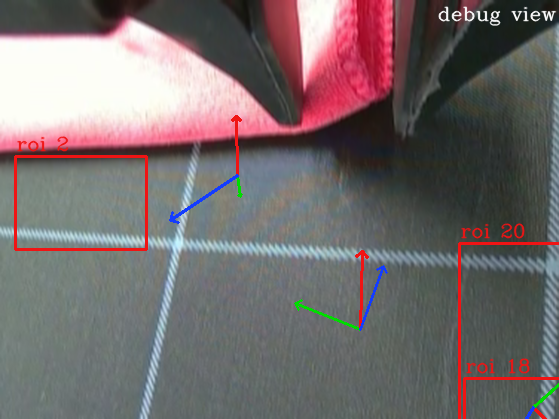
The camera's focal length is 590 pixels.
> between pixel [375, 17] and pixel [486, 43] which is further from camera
In terms of distance to the camera, between pixel [375, 17] and pixel [486, 43] the larger belongs to pixel [375, 17].
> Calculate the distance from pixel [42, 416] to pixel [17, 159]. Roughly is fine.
The estimated distance from pixel [17, 159] to pixel [42, 416] is 92 millimeters.
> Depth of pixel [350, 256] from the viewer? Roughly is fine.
The camera is separated from pixel [350, 256] by 148 millimeters.
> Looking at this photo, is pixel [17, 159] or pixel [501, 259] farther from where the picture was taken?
For pixel [17, 159] versus pixel [501, 259], the deeper object is pixel [17, 159].
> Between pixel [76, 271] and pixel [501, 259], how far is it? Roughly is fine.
Pixel [501, 259] and pixel [76, 271] sit about 131 millimeters from each other.
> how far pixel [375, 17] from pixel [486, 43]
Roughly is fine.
Measured in 3D, the distance from pixel [375, 17] to pixel [486, 43] is 60 millimeters.
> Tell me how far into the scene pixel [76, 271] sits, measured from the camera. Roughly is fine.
In this image, the depth of pixel [76, 271] is roughly 193 millimeters.
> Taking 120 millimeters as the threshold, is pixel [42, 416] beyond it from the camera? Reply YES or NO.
YES
